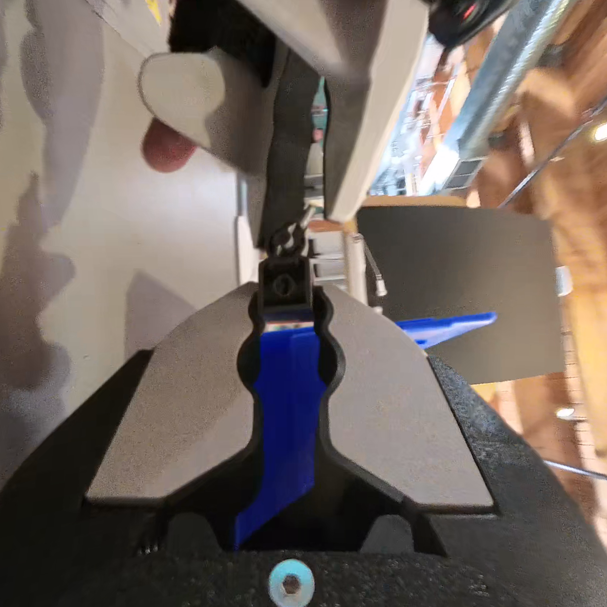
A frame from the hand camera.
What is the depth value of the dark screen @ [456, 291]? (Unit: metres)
0.635 metres

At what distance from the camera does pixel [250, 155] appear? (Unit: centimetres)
14.3 centimetres

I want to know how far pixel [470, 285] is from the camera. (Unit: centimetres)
64.5 centimetres

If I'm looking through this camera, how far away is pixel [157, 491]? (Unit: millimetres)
63 millimetres

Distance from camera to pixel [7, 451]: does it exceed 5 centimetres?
yes

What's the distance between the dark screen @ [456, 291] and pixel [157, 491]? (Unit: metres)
0.633 metres

